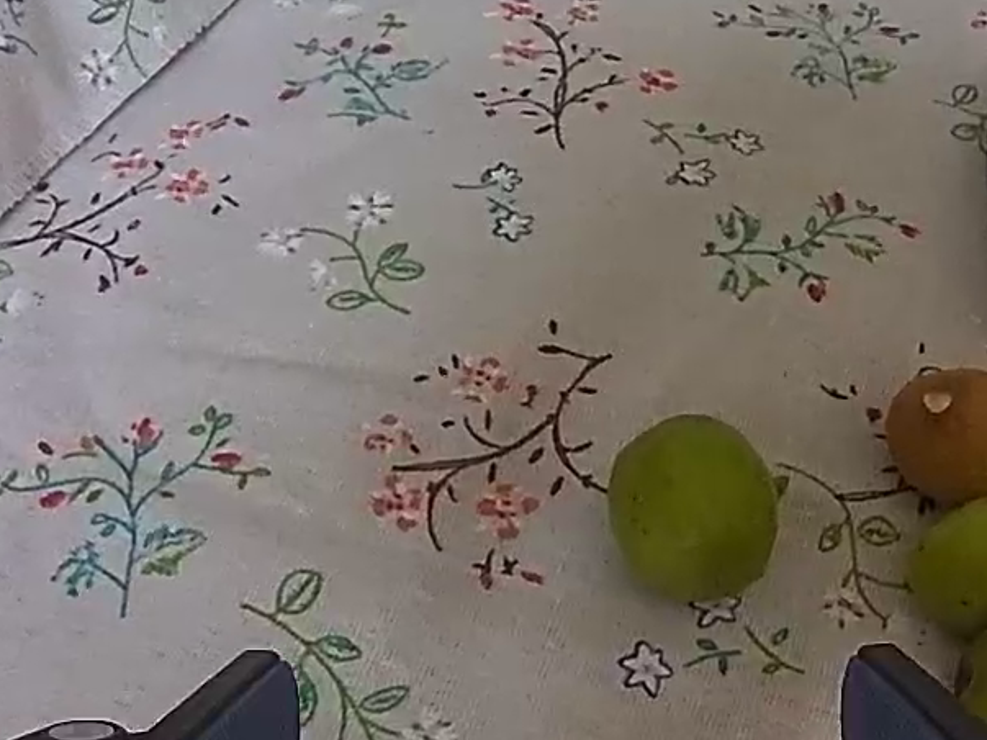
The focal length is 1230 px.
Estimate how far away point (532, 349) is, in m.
0.256
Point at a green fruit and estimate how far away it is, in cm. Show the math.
Pixel: (688, 485)
Endpoints: (693, 415), (693, 600)
Size in the image = 600 - 415 = 185 px
Actual size ≈ 3.3 cm
Distance from the camera = focal length * actual size / size in the image = 1230 * 3.3 / 185 = 21.9 cm
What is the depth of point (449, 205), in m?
0.279
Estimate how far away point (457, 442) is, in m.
0.242
